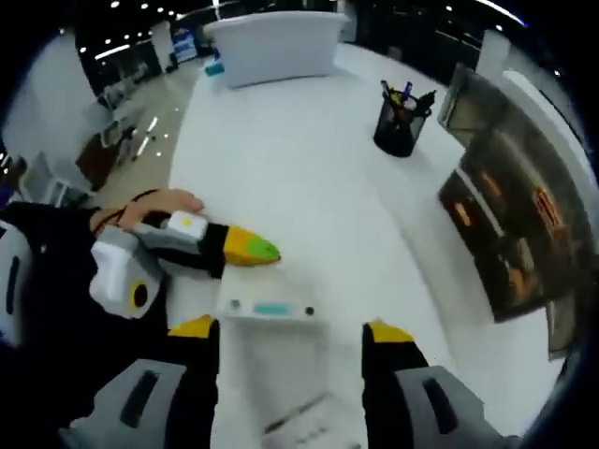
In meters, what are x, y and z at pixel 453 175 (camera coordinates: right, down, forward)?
(0.223, -0.078, 0.203)

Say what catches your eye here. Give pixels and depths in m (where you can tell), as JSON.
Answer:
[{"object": "white counter", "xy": [271, 42]}, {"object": "glossy floor", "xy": [140, 131], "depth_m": 1.953}]

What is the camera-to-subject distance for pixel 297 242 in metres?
0.229

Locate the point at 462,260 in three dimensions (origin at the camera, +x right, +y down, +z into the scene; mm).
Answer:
(236, 41, 201)

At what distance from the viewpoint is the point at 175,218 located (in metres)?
0.142

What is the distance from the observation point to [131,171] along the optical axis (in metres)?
1.555

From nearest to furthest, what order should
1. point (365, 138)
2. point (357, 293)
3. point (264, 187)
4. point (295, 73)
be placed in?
1. point (357, 293)
2. point (264, 187)
3. point (365, 138)
4. point (295, 73)

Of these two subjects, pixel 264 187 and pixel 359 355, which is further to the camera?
pixel 264 187

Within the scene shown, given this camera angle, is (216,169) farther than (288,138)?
No

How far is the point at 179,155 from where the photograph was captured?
12.85 inches

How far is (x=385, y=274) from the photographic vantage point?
0.673 feet

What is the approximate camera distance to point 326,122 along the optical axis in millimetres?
354

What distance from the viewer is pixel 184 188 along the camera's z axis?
0.281 m

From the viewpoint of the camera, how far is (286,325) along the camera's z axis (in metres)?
0.184

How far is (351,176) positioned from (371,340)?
0.781 ft

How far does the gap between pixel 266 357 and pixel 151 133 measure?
2.986 metres

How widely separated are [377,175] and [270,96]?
1.176 feet

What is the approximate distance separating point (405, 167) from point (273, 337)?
1.048 feet
